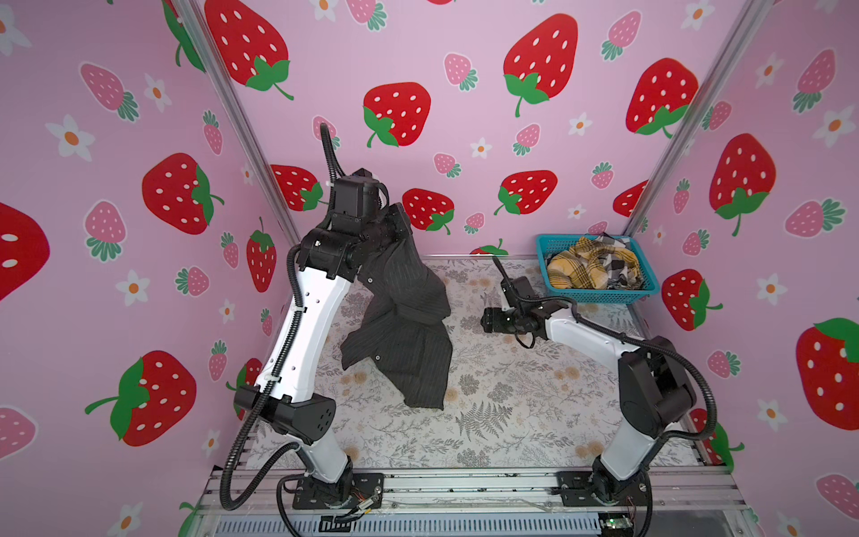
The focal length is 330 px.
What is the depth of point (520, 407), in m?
0.880
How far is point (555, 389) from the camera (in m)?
0.909
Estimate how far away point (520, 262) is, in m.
1.225
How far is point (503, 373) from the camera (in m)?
0.943
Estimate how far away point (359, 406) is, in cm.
88.5
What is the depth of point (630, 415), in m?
0.511
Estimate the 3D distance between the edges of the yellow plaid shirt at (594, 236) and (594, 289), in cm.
22.5
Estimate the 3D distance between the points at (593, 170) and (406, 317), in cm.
73.4
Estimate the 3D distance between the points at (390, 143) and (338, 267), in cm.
61.1
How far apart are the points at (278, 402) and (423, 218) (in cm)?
84.3
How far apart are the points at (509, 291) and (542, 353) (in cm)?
33.8
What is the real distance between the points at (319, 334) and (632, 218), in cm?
110.3
